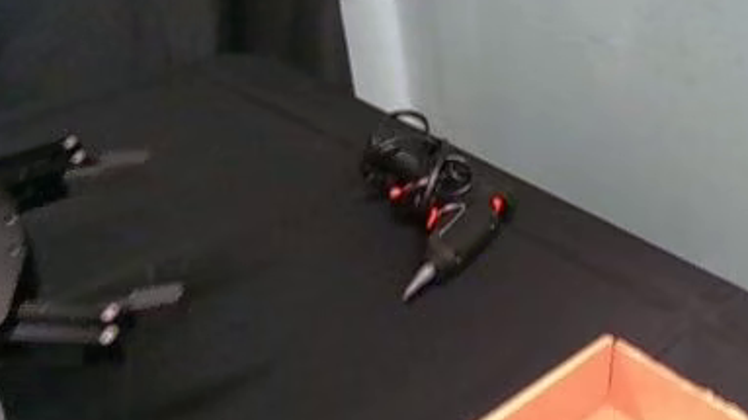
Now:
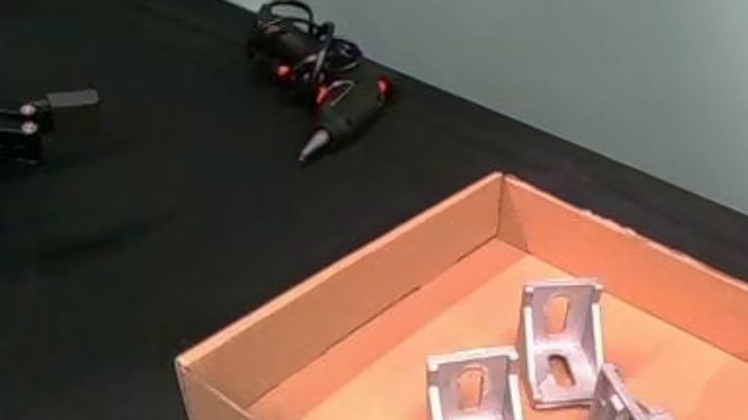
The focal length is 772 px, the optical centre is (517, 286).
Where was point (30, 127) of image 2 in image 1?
[110, 334]
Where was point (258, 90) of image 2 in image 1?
[372, 206]
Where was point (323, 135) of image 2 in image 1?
[429, 269]
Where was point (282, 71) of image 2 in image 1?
[394, 193]
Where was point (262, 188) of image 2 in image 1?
[363, 332]
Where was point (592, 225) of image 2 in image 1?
[713, 412]
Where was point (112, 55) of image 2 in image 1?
[238, 168]
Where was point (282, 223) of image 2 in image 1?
[378, 379]
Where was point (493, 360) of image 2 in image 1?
out of view
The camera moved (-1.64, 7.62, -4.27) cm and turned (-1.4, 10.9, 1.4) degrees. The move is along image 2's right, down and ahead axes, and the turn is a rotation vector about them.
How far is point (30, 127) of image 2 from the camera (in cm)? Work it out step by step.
Same point in image 1: (110, 334)
Lens distortion: small
With the camera's turn undone = (110, 334) rotated by (1.4, -10.9, -1.4) degrees = (-99, 333)
Shift in y = 333 - 127 = 206 px
Pixels from centre = 333 - 286 = 47 px
Depth = (focal length · move down - pixels from centre · move ahead) / shift = (772 · 7.62 - 47 · (-4.27)) / 206 = (5882.64 - (-200.69)) / 206 = 6083.33 / 206 = 29.5 cm
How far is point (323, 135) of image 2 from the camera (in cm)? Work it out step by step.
Same point in image 1: (429, 269)
Lens distortion: small
With the camera's turn undone = (429, 269) rotated by (1.4, -10.9, -1.4) degrees = (274, 253)
Shift in y = 253 - 135 = 118 px
Pixels from centre = 253 - 286 = -33 px
Depth = (focal length · move down - pixels from centre · move ahead) / shift = (772 · 7.62 - (-33) · (-4.27)) / 118 = (5882.64 - 140.91) / 118 = 5741.73 / 118 = 48.7 cm
